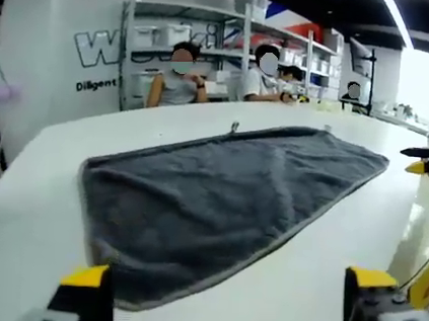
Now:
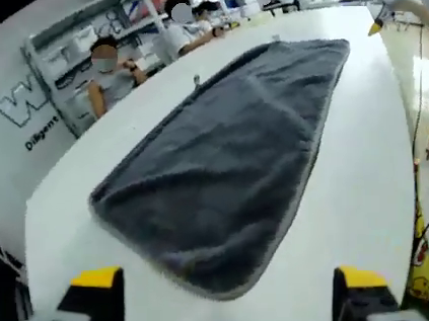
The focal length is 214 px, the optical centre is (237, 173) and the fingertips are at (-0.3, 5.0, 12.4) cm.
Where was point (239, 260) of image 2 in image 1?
[145, 283]
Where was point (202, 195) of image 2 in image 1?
[160, 218]
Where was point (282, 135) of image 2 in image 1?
[261, 212]
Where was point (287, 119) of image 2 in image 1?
[279, 202]
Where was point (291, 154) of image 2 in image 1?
[256, 232]
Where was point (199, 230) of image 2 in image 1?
[137, 242]
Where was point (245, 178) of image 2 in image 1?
[203, 229]
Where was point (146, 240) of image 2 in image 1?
[96, 220]
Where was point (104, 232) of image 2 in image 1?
[76, 194]
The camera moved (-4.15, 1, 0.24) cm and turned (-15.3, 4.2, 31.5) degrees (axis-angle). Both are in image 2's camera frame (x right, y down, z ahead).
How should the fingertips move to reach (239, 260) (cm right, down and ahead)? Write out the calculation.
Same point in image 1: (145, 283)
Lens distortion: significant, but it mostly cancels in the depth
Without the rotation = (145, 283) rotated by (15.3, -4.2, -31.5) degrees = (189, 254)
Disparity in x = 189 - 239 = -50 px
Pixels from centre = 189 - 237 = -48 px
Depth = (focal length · move right - pixels from centre · move ahead) / disparity = (214 · (-4.15) - (-48) · 0.24) / (-50) = (-888.1 - (-11.52)) / (-50) = -876.58 / (-50) = 17.5 cm
Right of the camera ≈ 0.2 cm
Down from the camera ≈ 7.5 cm
Offset = (right, down, depth) - fingertips = (0.2, 7.5, 17.5) - (-0.3, 5.0, 12.4) = (0.5, 2.5, 5.1) cm
Would the fingertips close on that exact spot? no
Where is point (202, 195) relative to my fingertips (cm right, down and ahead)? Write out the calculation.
Same point in image 1: (160, 218)
Lens distortion: small
Without the rotation = (160, 218) rotated by (15.3, -4.2, -31.5) degrees = (166, 200)
Disparity in x = 166 - 202 = -36 px
Pixels from centre = 166 - 237 = -71 px
Depth = (focal length · move right - pixels from centre · move ahead) / disparity = (214 · (-4.15) - (-71) · 0.24) / (-36) = (-888.1 - (-17.04)) / (-36) = -871.06 / (-36) = 24.2 cm
Right of the camera = (x - centre x) · depth / focal length = (202 - 237) · 24.2 / 214 = -4.0 cm
Down from the camera = (y - centre y) · depth / focal length = (195 - 173) · 24.2 / 214 = 2.5 cm
Offset = (right, down, depth) - fingertips = (-4.0, 2.5, 24.2) - (-0.3, 5.0, 12.4) = (-3.7, -2.5, 11.8) cm
Would the fingertips close on that exact spot? no
